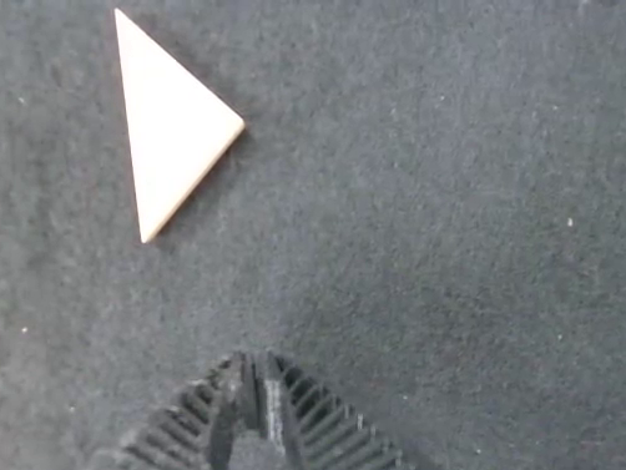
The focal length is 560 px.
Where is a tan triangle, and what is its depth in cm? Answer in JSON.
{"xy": [167, 124], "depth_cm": 12.1}
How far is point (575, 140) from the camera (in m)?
0.132
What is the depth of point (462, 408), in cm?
14.1
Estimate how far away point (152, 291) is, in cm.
13.4
